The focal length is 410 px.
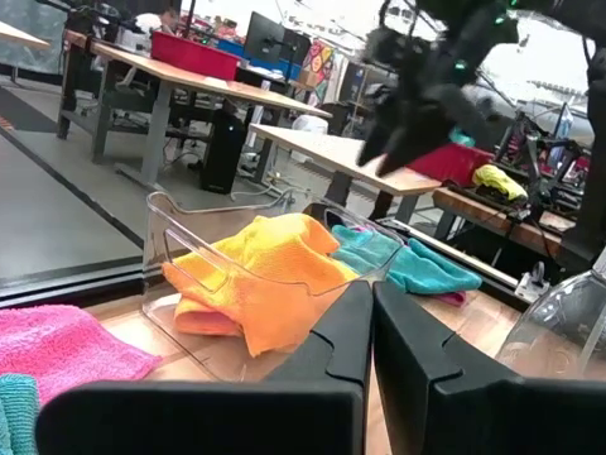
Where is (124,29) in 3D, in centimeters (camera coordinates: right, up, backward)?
(-131.6, 146.4, -314.3)

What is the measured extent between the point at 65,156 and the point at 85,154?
178 mm

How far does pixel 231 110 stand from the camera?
3511 millimetres

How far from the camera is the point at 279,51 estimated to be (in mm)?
4141

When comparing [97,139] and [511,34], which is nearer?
[511,34]

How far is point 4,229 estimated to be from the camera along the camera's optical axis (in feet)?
6.871

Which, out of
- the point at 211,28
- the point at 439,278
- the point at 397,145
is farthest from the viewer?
the point at 211,28

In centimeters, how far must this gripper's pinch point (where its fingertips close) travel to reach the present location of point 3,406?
19.2

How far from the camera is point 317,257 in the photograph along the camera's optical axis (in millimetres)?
368

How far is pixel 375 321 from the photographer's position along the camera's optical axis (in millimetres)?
84

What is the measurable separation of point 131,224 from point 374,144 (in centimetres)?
232.0

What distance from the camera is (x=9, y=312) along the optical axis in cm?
31.8

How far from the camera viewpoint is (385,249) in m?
0.654

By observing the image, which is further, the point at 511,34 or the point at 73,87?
the point at 73,87

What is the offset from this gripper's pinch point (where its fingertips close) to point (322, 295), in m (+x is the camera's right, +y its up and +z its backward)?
(-0.002, -0.039, -0.250)

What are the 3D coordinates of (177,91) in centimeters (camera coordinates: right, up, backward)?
(-99.9, 108.7, -337.5)

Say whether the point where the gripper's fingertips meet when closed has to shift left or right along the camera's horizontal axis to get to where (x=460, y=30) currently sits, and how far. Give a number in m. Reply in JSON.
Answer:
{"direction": "right", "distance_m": 0.135}

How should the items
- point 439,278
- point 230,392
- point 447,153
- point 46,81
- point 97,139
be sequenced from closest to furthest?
point 230,392
point 439,278
point 447,153
point 97,139
point 46,81

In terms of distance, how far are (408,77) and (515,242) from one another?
1549 mm

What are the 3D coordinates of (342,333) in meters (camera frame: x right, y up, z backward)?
(0.007, -0.019, -0.073)

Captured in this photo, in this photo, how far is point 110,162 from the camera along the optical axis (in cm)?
334.4

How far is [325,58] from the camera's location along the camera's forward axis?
4.193m

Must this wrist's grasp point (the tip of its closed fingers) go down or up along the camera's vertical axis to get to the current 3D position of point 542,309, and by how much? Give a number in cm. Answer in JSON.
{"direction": "down", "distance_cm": 3.0}

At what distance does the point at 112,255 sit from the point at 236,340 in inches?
77.90

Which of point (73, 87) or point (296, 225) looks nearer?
point (296, 225)

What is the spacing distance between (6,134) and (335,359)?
400.7 cm

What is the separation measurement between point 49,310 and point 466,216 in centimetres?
172.0
